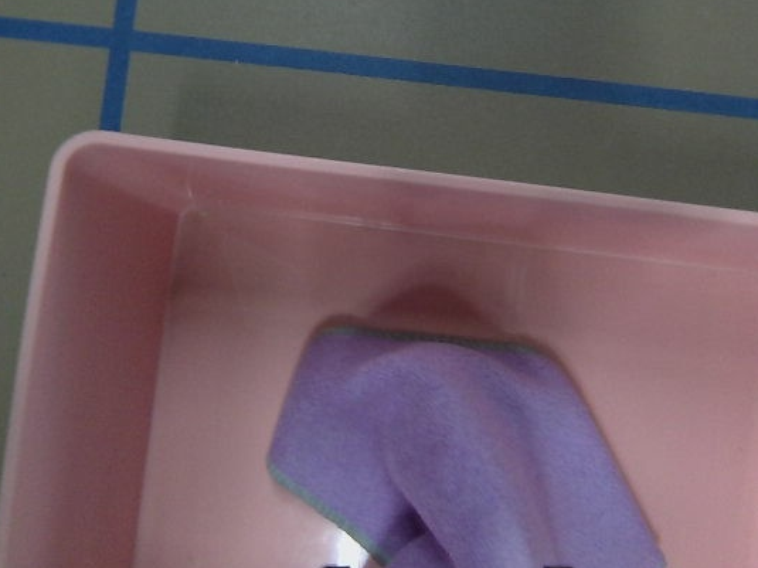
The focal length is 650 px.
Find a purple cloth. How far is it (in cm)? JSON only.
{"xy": [462, 444], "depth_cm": 24.4}
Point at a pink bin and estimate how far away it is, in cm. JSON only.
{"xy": [108, 373], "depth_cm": 25.9}
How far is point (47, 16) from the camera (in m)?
0.320
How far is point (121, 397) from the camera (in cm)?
27.3
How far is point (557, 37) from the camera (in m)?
0.322
